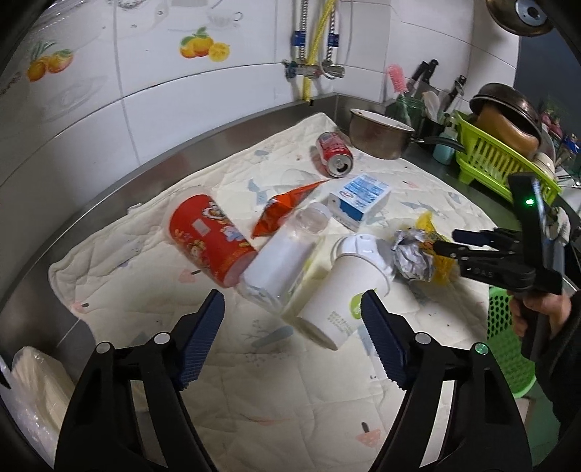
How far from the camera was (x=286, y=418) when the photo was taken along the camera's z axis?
160 mm

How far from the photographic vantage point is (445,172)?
0.540 meters

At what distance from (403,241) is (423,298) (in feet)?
0.277

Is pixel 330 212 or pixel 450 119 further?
pixel 450 119

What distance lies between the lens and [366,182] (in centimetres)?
36.3

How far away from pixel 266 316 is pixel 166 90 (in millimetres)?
334

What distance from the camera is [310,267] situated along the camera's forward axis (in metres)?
0.290

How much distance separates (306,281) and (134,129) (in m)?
0.312

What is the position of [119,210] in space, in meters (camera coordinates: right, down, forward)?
(-0.231, -0.032, 0.233)

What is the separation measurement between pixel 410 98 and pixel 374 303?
73.6 centimetres

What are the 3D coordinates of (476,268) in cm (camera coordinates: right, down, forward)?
(17.7, 3.2, 15.9)

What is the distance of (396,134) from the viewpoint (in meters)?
0.472

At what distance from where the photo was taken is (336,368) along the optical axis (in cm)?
19.9

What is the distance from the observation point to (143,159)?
0.852ft

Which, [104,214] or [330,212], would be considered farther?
[330,212]

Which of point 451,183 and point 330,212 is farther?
point 451,183

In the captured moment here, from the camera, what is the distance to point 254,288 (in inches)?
9.37
